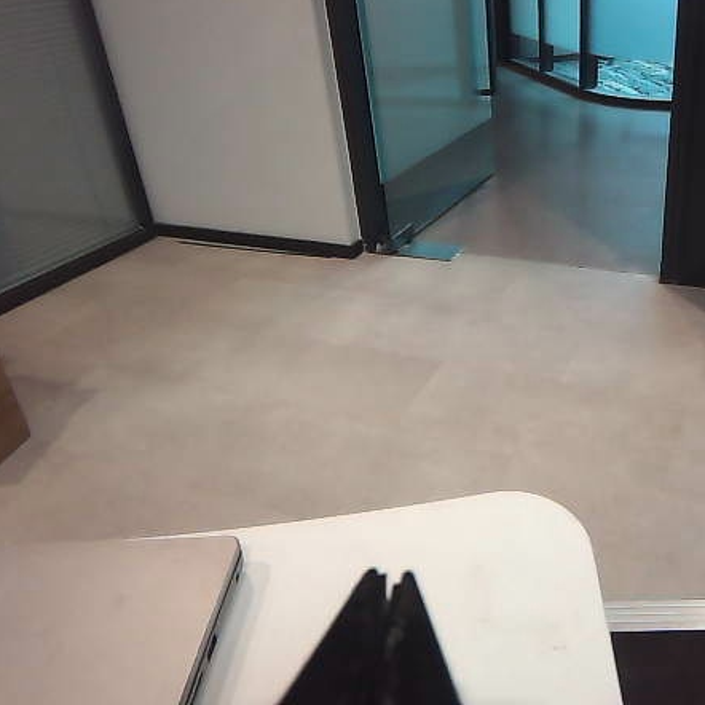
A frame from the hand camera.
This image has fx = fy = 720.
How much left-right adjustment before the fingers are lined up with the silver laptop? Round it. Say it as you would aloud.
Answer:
seven inches to the left
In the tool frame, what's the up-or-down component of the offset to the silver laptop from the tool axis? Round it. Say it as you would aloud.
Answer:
nine inches down
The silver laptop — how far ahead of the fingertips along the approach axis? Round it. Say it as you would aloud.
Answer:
seven inches
